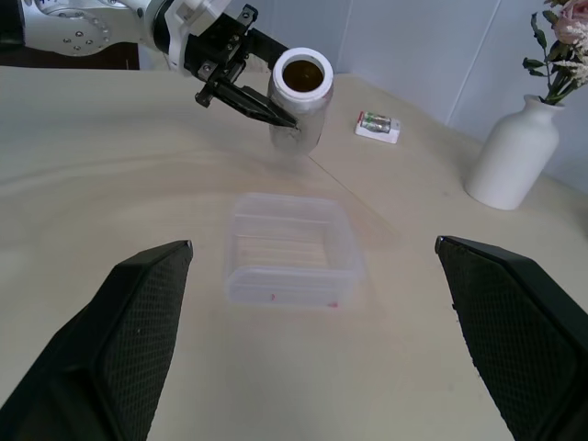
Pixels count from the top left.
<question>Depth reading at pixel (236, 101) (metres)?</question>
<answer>Close to 0.341 m.</answer>
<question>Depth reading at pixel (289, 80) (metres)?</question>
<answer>Close to 0.333 m.</answer>
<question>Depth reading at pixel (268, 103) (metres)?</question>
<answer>Close to 0.340 m.</answer>
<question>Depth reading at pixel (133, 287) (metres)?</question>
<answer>Close to 0.068 m.</answer>
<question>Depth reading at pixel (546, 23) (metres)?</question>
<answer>Close to 0.399 m.</answer>
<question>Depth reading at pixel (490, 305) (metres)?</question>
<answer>Close to 0.077 m.</answer>
